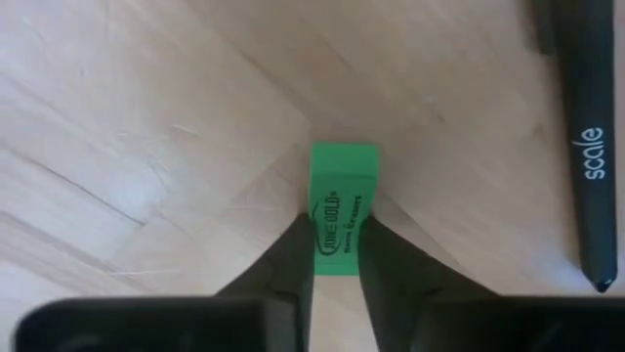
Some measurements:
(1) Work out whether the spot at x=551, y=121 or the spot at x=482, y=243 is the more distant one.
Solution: spot at x=482, y=243
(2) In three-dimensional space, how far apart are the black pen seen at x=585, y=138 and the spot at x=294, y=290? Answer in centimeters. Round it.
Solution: 7
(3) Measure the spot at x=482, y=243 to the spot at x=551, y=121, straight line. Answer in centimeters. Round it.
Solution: 4
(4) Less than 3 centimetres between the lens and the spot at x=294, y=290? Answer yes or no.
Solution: no
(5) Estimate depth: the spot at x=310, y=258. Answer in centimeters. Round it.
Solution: 7
